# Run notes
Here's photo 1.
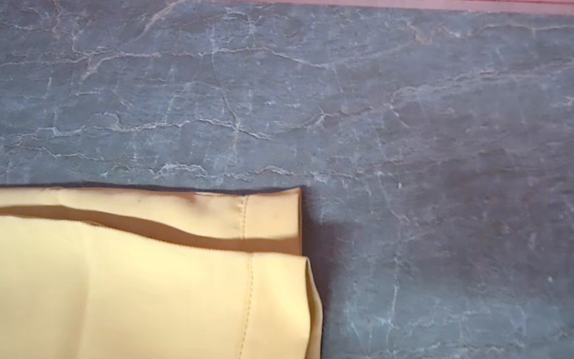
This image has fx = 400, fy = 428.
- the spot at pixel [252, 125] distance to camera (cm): 33.5
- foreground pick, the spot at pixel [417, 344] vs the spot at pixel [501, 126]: spot at pixel [417, 344]
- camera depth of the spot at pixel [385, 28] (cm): 33.3
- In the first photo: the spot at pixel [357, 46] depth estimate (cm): 33.5
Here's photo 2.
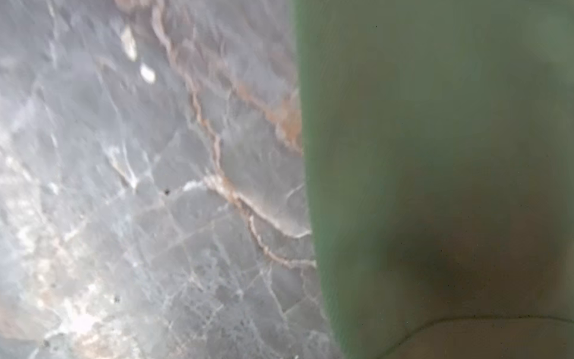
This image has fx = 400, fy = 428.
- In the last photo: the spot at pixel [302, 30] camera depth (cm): 12.8
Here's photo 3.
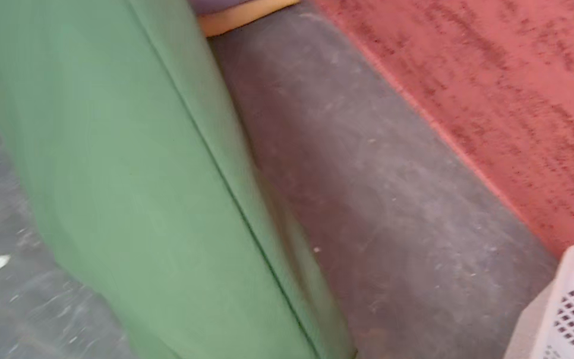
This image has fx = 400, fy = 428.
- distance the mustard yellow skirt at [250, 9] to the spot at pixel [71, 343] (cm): 38.7
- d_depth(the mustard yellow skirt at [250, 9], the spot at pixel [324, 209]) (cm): 9.3
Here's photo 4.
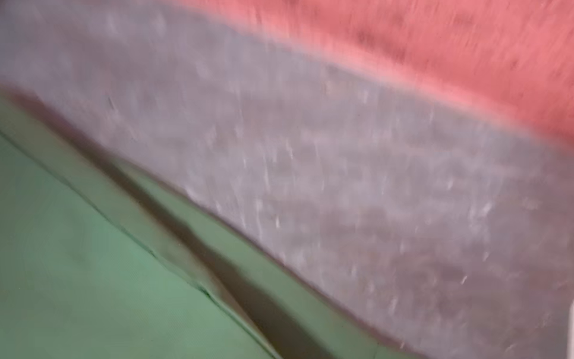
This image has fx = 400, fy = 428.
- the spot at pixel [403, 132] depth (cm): 31.7
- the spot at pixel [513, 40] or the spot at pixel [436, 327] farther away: spot at pixel [513, 40]
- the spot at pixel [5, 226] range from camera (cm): 28.4
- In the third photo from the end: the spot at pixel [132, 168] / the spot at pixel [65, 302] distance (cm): 3.8
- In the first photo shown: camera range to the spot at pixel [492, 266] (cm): 22.6
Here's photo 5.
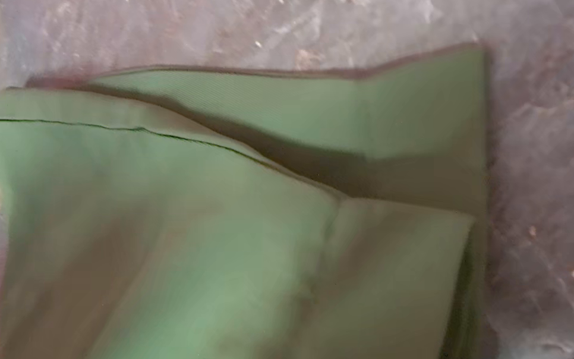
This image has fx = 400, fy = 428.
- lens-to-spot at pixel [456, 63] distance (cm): 11.0
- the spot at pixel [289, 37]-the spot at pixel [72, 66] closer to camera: spot at pixel [289, 37]
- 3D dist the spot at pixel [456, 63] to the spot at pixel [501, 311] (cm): 6.6
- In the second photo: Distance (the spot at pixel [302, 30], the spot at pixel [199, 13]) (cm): 2.9
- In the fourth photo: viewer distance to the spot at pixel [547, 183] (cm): 28.8
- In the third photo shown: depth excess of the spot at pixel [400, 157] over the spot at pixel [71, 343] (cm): 20.3
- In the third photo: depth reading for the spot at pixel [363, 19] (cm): 60.5
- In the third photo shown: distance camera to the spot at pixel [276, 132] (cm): 46.9
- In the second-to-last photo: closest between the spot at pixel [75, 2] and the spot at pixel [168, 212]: spot at pixel [168, 212]
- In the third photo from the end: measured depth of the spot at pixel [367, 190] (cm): 46.8
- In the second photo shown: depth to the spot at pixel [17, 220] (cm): 12.0
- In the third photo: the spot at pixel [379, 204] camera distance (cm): 46.3
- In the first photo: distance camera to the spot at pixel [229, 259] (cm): 25.7
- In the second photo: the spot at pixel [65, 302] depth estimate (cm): 12.0
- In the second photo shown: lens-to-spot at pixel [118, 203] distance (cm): 12.2
